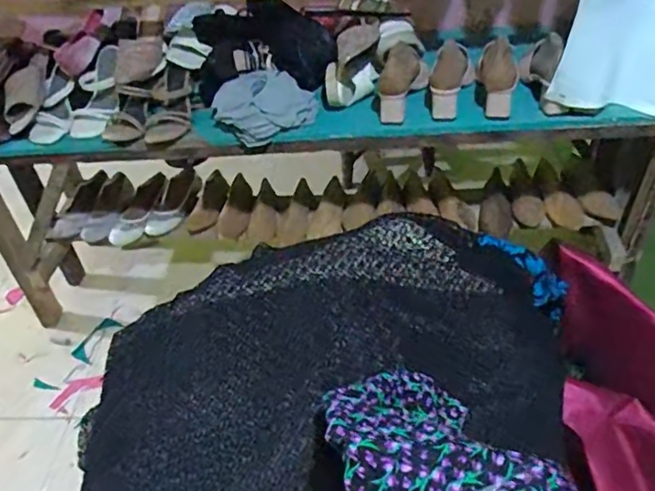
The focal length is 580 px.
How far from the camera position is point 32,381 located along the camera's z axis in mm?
1576

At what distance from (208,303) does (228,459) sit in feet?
0.776

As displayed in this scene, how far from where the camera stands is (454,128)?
3.694ft

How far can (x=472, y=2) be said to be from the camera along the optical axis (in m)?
1.478

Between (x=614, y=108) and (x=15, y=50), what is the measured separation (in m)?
1.301

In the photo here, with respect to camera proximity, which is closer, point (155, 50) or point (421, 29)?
point (155, 50)

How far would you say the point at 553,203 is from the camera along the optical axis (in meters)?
1.444

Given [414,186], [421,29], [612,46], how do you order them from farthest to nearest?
[414,186], [421,29], [612,46]

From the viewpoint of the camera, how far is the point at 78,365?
1584 millimetres

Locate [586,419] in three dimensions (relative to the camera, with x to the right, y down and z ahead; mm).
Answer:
(436, 293, 972)

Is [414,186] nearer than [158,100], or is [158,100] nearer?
[158,100]

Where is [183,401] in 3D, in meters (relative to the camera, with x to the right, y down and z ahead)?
(-0.188, 0.204, 0.756)

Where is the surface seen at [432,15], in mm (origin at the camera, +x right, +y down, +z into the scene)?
(258, -568, 1421)

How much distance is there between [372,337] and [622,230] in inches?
37.64

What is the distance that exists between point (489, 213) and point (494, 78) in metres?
0.473

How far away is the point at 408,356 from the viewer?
73.8 centimetres

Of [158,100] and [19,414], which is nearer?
[158,100]

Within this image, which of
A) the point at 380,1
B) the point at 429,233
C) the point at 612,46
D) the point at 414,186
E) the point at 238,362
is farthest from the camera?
the point at 414,186

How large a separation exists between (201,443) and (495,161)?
1.604 meters

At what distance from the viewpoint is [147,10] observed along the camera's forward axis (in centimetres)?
134.6

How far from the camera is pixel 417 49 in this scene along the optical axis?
125.2 cm

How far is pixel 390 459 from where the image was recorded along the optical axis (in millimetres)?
473

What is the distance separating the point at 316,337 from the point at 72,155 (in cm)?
78.9
